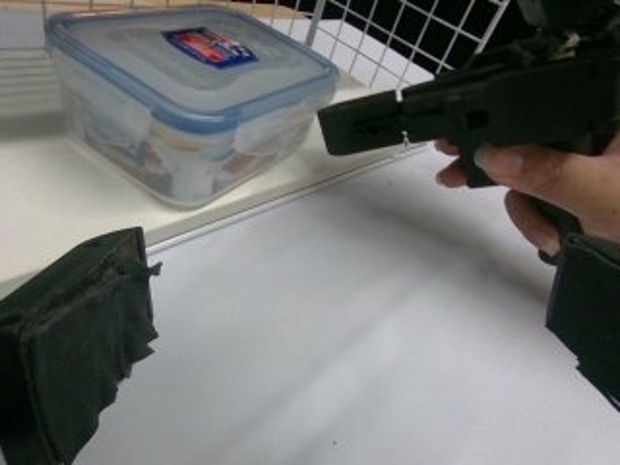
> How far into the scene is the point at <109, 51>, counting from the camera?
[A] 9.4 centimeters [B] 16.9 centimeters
[B]
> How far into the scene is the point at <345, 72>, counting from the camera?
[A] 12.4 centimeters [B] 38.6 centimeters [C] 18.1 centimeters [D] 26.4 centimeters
[B]
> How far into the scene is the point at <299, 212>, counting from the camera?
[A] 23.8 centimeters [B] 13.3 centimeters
[A]
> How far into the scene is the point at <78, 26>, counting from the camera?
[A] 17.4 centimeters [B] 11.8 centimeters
[A]
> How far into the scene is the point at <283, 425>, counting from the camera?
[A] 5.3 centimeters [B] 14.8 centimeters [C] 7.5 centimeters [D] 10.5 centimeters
[B]
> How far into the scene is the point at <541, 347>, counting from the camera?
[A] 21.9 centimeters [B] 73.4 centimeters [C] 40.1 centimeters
[A]
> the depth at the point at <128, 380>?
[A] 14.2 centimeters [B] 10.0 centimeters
[A]
